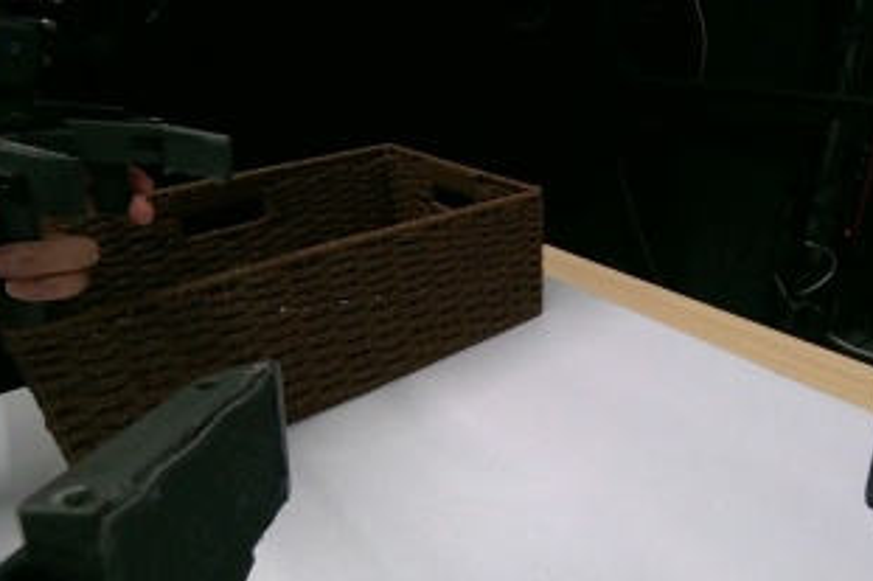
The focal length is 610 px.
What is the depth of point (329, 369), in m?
0.44
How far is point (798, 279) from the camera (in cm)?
167.3
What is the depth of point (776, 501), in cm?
35.8
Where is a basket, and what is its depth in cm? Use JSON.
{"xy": [343, 296], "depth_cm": 43.2}
